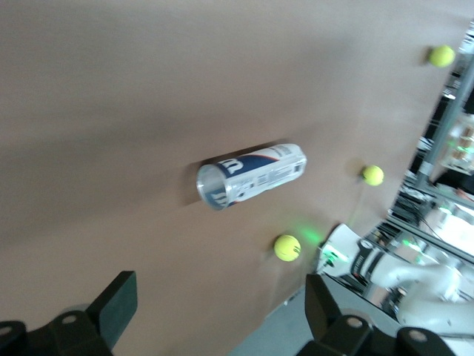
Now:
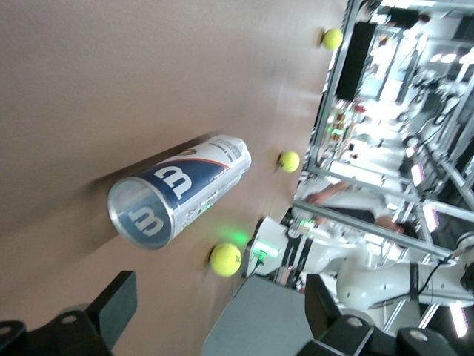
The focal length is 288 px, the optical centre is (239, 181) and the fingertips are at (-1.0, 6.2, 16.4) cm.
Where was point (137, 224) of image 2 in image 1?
[212, 195]
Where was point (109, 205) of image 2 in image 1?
[197, 179]
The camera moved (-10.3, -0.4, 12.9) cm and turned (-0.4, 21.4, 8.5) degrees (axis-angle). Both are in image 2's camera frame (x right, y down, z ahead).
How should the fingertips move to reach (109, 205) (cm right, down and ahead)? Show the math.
Same point in image 1: (197, 179)
Lens distortion: small, but there's too little parallax to triangulate reliably
Depth by eye ≈ 27.4 cm
Right of the camera = (x - centre x) · depth / focal length = (109 - 239) · 27.4 / 288 = -12.4 cm
Down from the camera = (y - centre y) · depth / focal length = (205 - 181) · 27.4 / 288 = 2.3 cm
From the fingertips = (right, down, depth) - fingertips = (-12.4, 2.3, 27.4) - (-1.0, 6.2, 16.4) = (-11.4, -3.9, 11.0) cm
Between the fingers? no
